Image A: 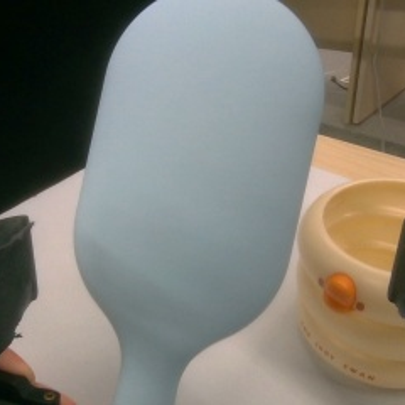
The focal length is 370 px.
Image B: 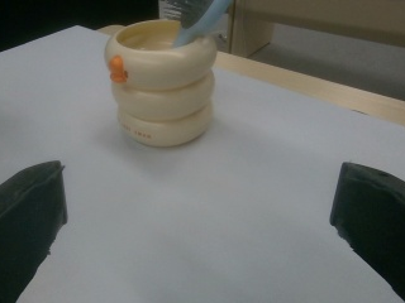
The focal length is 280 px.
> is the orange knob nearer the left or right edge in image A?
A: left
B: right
B
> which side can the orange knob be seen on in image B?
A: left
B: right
A
